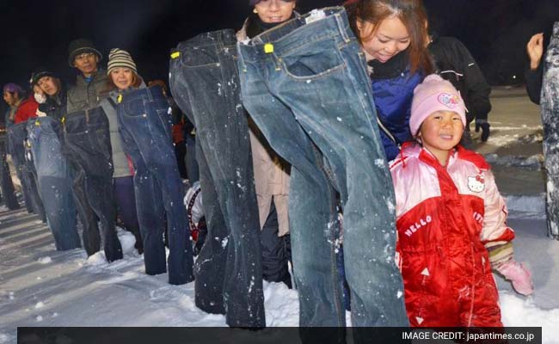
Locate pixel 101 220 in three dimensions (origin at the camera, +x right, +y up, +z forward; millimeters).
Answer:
(-1614, -440, 4461)

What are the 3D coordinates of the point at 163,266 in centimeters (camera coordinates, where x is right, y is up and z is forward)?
(-91, -74, 389)

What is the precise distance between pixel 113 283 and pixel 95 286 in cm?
14

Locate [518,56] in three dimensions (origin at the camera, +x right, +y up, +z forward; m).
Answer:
(15.87, 7.69, 32.78)

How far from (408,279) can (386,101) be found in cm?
93

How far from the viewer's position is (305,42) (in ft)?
5.98

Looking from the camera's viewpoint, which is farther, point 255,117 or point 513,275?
point 513,275

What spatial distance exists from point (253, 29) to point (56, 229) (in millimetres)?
3492

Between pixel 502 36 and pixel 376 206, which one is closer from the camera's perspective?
pixel 376 206

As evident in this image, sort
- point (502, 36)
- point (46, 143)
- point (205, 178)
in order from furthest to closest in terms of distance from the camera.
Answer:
point (502, 36) > point (46, 143) > point (205, 178)

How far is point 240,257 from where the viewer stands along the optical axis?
258 cm

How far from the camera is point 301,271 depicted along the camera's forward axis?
7.36 ft

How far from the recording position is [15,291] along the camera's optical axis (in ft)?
13.0

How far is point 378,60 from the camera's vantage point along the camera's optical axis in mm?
2559

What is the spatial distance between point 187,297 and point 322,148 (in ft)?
5.74

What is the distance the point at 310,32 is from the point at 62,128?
13.0 ft

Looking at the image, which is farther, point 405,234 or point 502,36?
point 502,36

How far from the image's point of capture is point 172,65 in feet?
8.80

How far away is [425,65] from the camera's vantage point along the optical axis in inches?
102

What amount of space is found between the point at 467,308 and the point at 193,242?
8.83 feet

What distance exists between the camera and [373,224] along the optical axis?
6.09ft

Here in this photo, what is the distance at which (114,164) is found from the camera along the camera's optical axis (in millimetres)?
4688

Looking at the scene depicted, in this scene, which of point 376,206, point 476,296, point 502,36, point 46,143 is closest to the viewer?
point 376,206
